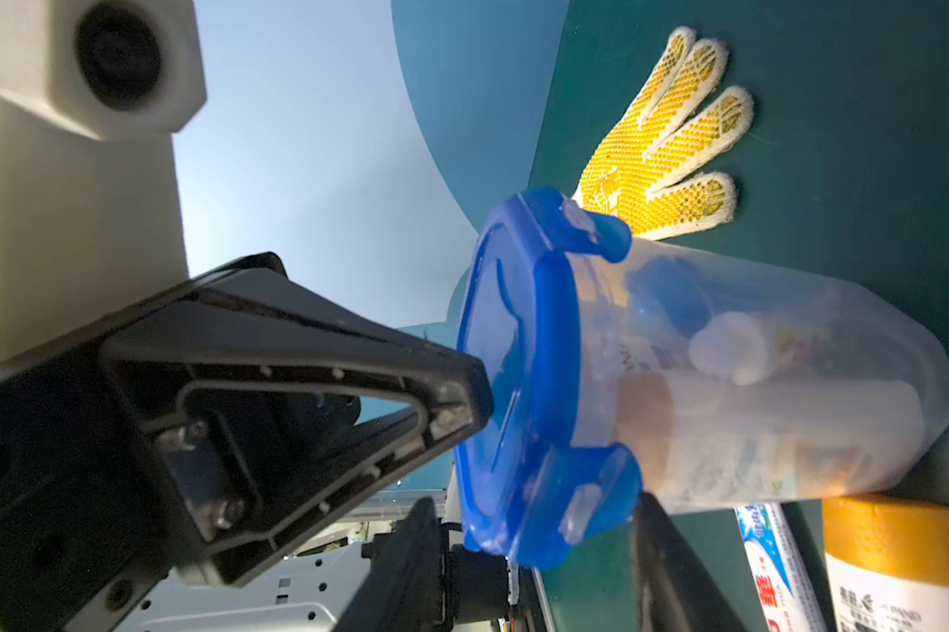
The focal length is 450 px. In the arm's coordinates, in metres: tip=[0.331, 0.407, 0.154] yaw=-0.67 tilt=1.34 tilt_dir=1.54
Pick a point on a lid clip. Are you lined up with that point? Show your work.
Lid clip: at (582, 506)
Going straight down, the gripper lands at: (556, 528)
Gap right in the image ≈ 0.005 m
Gap up in the image ≈ 0.004 m
Image right, in the arm's axes = (cos(yaw), sin(yaw)) = (cos(-0.67), sin(-0.67)) = (0.784, -0.621)
Image up, in the arm's axes = (-sin(yaw), cos(yaw)) = (0.621, 0.784)
Move = gap right * image right + gap up * image up = 0.005 * (0.784, -0.621) + 0.004 * (0.621, 0.784) = (0.006, 0.000) m
New position = tip + move = (0.331, 0.407) + (0.006, 0.000) = (0.337, 0.407) m
Distance to move = sqrt(0.006^2 + 0.000^2) = 0.006 m
Lined up (within 0.02 m)? 0.006 < 0.02, so yes
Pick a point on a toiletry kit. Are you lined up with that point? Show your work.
Toiletry kit: at (729, 348)
Going straight down, the gripper lands at: (556, 528)
Gap right in the image ≈ 0.012 m
Gap up in the image ≈ 0.039 m
Image right, in the arm's axes = (cos(yaw), sin(yaw)) = (cos(-0.67), sin(-0.67)) = (0.784, -0.621)
Image up, in the arm's axes = (-sin(yaw), cos(yaw)) = (0.621, 0.784)
Move = gap right * image right + gap up * image up = 0.012 * (0.784, -0.621) + 0.039 * (0.621, 0.784) = (0.034, 0.023) m
New position = tip + move = (0.331, 0.407) + (0.034, 0.023) = (0.365, 0.430) m
Distance to move = sqrt(0.034^2 + 0.023^2) = 0.041 m
Lined up (within 0.02 m)? 0.041 >= 0.02, so no
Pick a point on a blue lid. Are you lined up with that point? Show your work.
Blue lid: at (507, 326)
Going straight down, the gripper lands at: (556, 528)
Gap right in the image ≈ -0.002 m
Gap up in the image ≈ 0.042 m
Image right, in the arm's axes = (cos(yaw), sin(yaw)) = (cos(-0.67), sin(-0.67)) = (0.784, -0.621)
Image up, in the arm's axes = (-sin(yaw), cos(yaw)) = (0.621, 0.784)
Move = gap right * image right + gap up * image up = -0.002 * (0.784, -0.621) + 0.042 * (0.621, 0.784) = (0.025, 0.034) m
New position = tip + move = (0.331, 0.407) + (0.025, 0.034) = (0.356, 0.441) m
Distance to move = sqrt(0.025^2 + 0.034^2) = 0.042 m
Lined up (within 0.02 m)? 0.042 >= 0.02, so no
